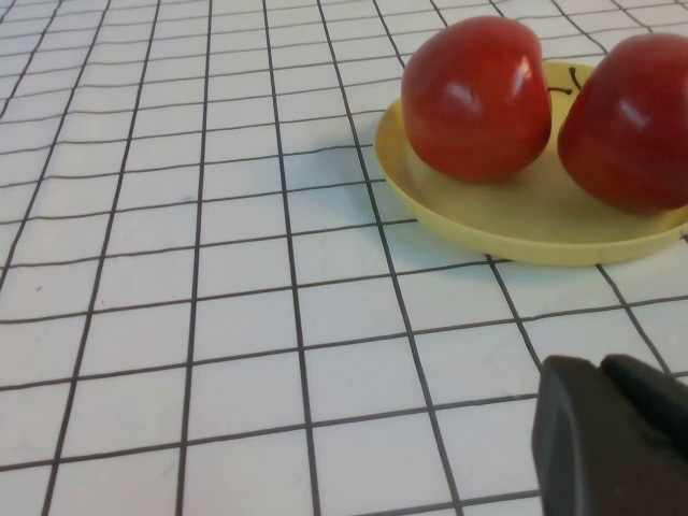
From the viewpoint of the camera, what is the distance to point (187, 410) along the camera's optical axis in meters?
0.26

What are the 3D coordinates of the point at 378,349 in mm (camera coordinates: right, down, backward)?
(17, 36, -277)

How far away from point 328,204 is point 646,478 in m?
0.29

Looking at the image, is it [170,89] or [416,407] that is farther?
[170,89]

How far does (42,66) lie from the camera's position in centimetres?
51.6

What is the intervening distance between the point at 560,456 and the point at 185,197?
1.040 ft

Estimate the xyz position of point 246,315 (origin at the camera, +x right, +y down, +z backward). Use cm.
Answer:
(-4.3, 2.3, -29.8)

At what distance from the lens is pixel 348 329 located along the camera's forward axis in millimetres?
287

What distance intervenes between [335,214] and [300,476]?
0.505 feet

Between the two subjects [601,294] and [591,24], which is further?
[591,24]

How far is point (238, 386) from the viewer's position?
0.880ft

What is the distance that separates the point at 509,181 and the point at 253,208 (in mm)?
142

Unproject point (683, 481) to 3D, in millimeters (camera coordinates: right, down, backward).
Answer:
(40, 25, -76)

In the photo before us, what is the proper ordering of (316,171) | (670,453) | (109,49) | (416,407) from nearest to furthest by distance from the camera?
(670,453) < (416,407) < (316,171) < (109,49)

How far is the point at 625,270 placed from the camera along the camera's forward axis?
11.91 inches

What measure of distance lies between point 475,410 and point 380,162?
14.9 cm

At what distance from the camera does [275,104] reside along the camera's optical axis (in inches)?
17.50

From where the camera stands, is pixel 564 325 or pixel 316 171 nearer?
pixel 564 325

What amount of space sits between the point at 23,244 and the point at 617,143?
30.2 cm

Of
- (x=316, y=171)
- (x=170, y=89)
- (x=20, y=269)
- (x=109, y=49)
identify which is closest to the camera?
(x=20, y=269)

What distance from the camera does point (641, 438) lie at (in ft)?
0.28

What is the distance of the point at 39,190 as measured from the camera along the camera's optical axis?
385mm

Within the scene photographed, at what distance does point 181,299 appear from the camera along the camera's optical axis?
1.014 ft
